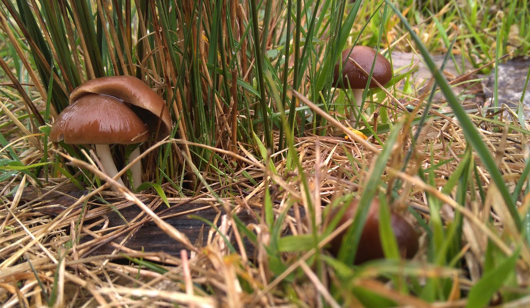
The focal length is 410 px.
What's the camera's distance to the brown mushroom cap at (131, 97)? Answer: 0.18 meters.
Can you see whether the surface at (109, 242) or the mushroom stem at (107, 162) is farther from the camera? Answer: The mushroom stem at (107, 162).
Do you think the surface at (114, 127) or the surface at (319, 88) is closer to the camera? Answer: The surface at (114, 127).
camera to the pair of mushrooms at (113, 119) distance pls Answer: 0.18 meters.
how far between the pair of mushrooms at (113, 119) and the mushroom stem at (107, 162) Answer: 0.04 meters.
